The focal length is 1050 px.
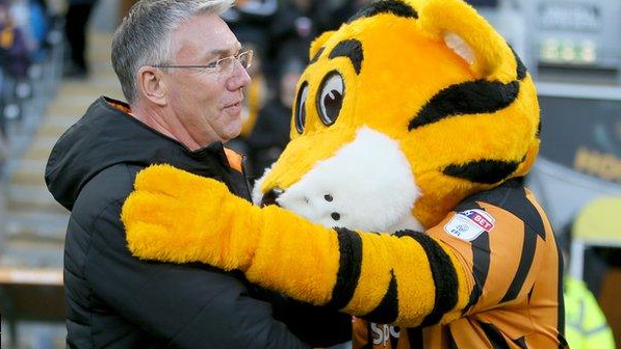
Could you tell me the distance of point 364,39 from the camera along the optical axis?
2852 mm

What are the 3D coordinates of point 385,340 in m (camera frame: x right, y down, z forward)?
(0.21, 0.47, 2.96)

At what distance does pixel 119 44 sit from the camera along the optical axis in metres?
2.73

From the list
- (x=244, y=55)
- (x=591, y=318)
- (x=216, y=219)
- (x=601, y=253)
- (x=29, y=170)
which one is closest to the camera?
(x=216, y=219)

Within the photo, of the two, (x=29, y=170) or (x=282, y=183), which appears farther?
(x=29, y=170)

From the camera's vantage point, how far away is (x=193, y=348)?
245 cm

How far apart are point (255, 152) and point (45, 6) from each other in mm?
4561

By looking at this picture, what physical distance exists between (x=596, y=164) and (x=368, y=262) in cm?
453

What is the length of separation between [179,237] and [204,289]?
15 cm

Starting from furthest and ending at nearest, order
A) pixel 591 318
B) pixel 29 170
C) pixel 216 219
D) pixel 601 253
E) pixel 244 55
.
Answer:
pixel 29 170 → pixel 601 253 → pixel 591 318 → pixel 244 55 → pixel 216 219

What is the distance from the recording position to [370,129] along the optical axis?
2.75m

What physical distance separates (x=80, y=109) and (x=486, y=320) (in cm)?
868

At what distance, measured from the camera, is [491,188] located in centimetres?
278

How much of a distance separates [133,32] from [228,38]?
0.24m

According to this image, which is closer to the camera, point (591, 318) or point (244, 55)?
point (244, 55)

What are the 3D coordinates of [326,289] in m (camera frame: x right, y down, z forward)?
(0.04, 0.27, 2.46)

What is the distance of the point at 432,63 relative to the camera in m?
2.75

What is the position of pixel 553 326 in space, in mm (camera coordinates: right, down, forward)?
(666, 417, 2883)

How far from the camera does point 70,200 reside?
107 inches

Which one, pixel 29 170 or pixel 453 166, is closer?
pixel 453 166

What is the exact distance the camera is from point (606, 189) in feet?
21.9

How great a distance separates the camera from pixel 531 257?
2711mm

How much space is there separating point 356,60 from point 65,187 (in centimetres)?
83
